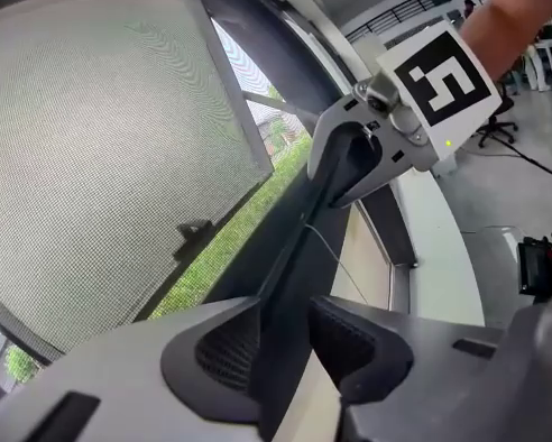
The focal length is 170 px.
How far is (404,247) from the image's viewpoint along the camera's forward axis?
2.067ft

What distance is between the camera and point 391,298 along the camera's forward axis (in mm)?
598

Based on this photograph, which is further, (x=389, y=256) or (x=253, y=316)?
(x=389, y=256)

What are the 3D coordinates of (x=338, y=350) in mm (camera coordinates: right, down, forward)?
(29, 62, 67)

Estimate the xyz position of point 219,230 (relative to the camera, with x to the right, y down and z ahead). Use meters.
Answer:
(-0.150, 0.026, 0.436)

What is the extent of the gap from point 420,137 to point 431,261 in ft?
2.711

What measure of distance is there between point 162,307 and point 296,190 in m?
0.366

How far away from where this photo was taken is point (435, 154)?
105mm

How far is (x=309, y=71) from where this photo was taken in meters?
0.362

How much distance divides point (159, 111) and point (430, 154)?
510mm

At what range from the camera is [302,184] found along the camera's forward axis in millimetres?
188

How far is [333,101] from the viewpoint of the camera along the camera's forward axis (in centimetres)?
40.0

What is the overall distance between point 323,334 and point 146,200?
1.316ft

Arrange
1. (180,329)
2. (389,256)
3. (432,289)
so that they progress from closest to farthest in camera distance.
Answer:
(180,329)
(432,289)
(389,256)

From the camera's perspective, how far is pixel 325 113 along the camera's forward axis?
0.154 metres

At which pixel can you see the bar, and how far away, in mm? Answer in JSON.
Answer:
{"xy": [297, 266], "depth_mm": 138}

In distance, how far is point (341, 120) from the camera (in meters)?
0.148

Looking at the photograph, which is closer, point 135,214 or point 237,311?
point 237,311
